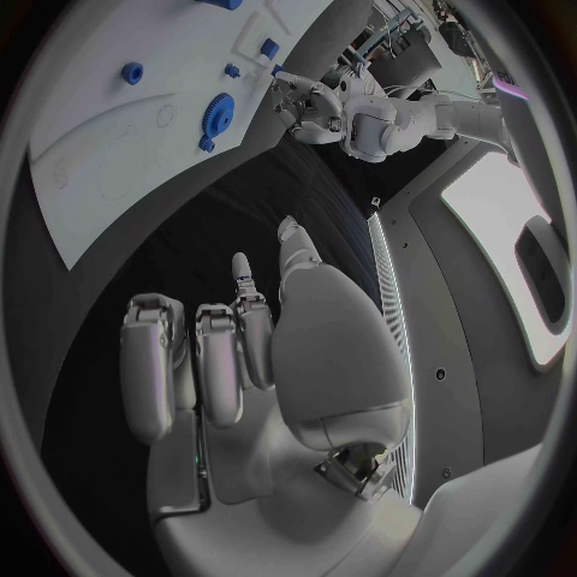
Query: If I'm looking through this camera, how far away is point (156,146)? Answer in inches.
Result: I'd estimate 5.0 in.
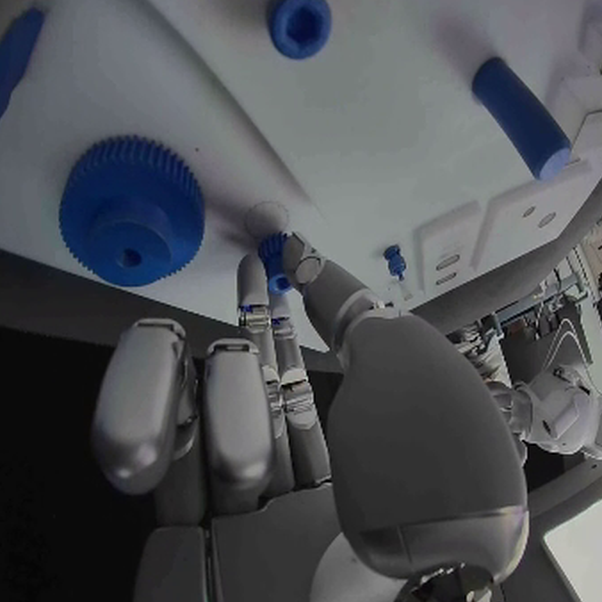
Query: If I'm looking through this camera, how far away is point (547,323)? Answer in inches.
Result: I'd estimate 37.3 in.
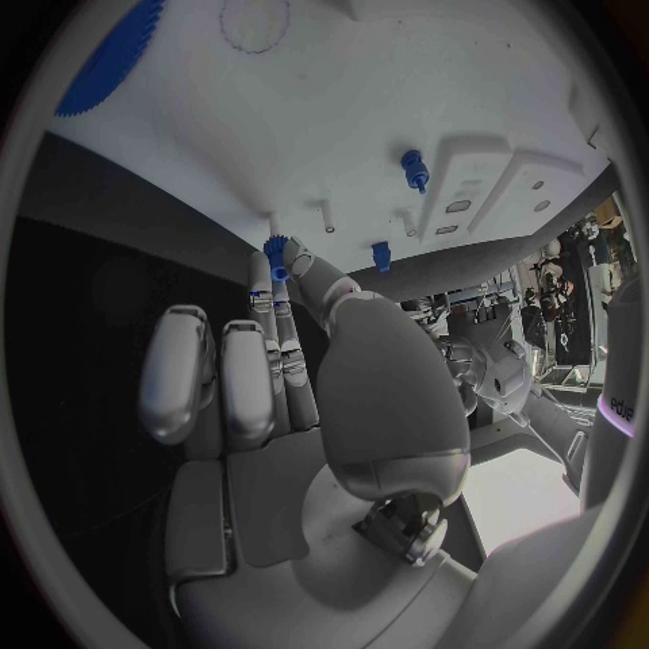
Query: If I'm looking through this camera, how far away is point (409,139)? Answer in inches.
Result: I'd estimate 3.0 in.
